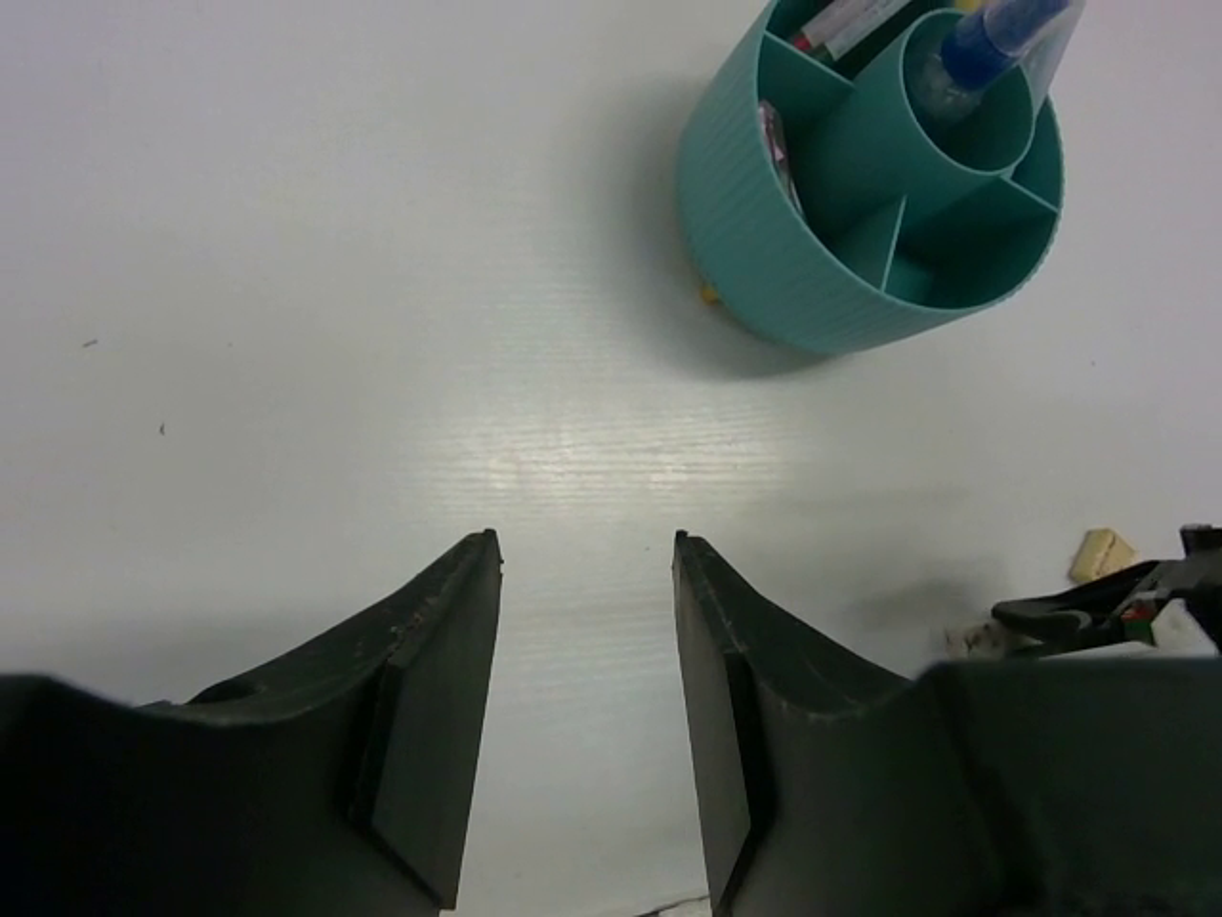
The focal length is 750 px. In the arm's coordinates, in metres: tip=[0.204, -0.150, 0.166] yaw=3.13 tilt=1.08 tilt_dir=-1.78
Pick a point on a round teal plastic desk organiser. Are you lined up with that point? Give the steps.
Round teal plastic desk organiser: pixel (871, 243)
Where the gripper would land, going straight down: (454, 573)
Error right in the picture ≈ 0.143 m
Error up in the picture ≈ 0.125 m
Picture right, in the arm's axes = (cos(yaw), sin(yaw)) = (cos(3.13), sin(3.13)) = (-1.000, 0.012)
Picture up, in the arm's axes = (-sin(yaw), cos(yaw)) = (-0.012, -1.000)
Move = error right × picture right + error up × picture up = 0.143 × (-1.000, 0.012) + 0.125 × (-0.012, -1.000) = (-0.144, -0.123) m
Target = tip + move = (0.204, -0.150) + (-0.144, -0.123) = (0.060, -0.273) m
Length of the move = √((-0.144)² + (-0.123)²) = 0.189 m
Lined up (within 0.02 m)? 0.189 ≥ 0.02, so no
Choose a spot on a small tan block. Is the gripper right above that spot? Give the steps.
Small tan block: pixel (1104, 553)
Where the gripper would land, going straight down: (454, 573)
Error right in the picture ≈ 0.349 m
Error up in the picture ≈ 0.011 m
Picture right, in the arm's axes = (cos(yaw), sin(yaw)) = (cos(3.13), sin(3.13)) = (-1.000, 0.012)
Picture up, in the arm's axes = (-sin(yaw), cos(yaw)) = (-0.012, -1.000)
Move = error right × picture right + error up × picture up = 0.349 × (-1.000, 0.012) + 0.011 × (-0.012, -1.000) = (-0.349, -0.007) m
Target = tip + move = (0.204, -0.150) + (-0.349, -0.007) = (-0.145, -0.157) m
Length of the move = √((-0.349)² + (-0.007)²) = 0.349 m
Lined up (within 0.02 m)? 0.349 ≥ 0.02, so no
